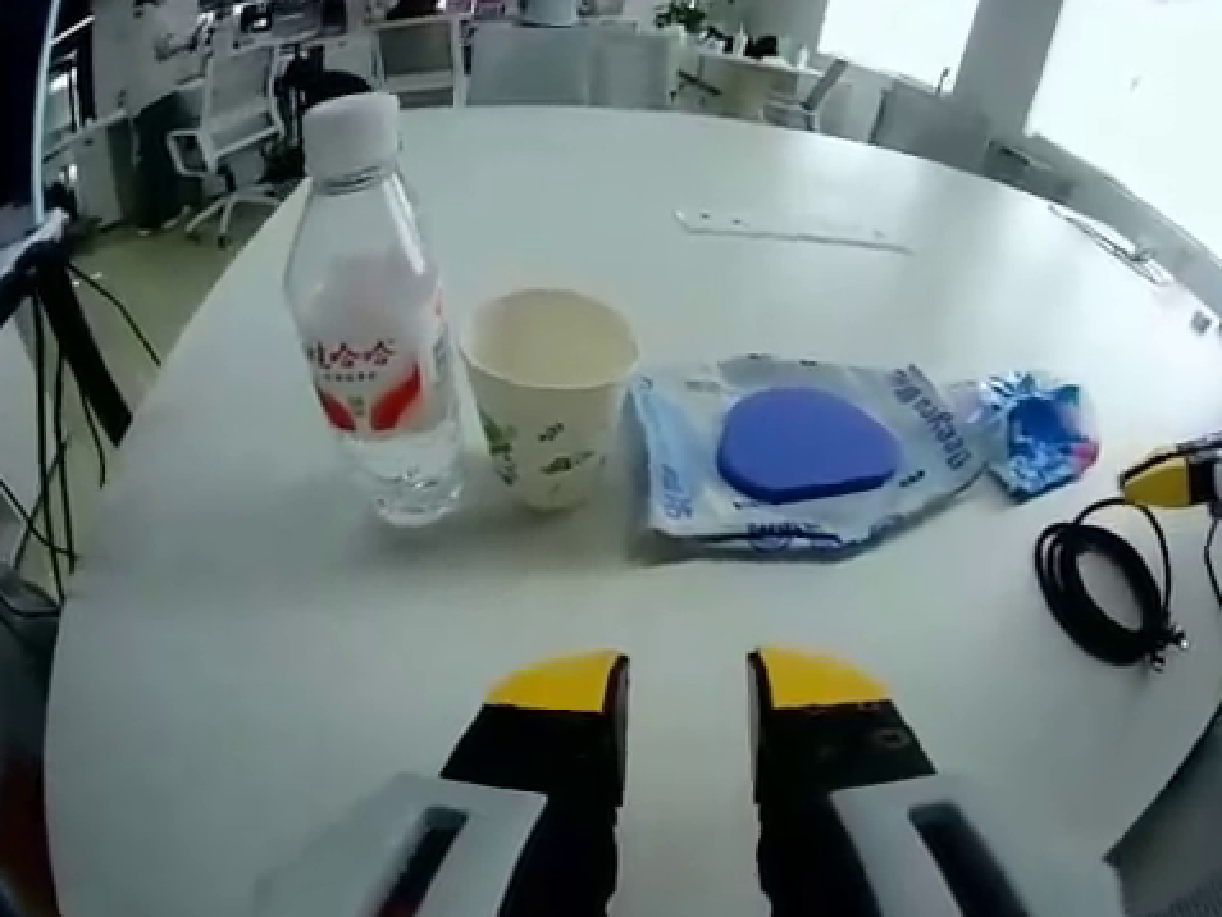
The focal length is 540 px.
Leaving out the nearer of the paper cup and the tissue pack to the camera, is the paper cup the one left? Answer in JSON. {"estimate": "no"}
If this photo were flipped top-to-bottom, which side of the tissue pack would the paper cup be on: left or right? Answer in JSON. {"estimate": "left"}
If a ripple spread out evenly in all directions from the camera, which object would it pass second, the tissue pack or the paper cup? Answer in JSON. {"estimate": "the tissue pack"}
Which way should a wrist camera swing, left or right, to re-center its view from the paper cup to the tissue pack? Answer in JSON. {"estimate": "right"}
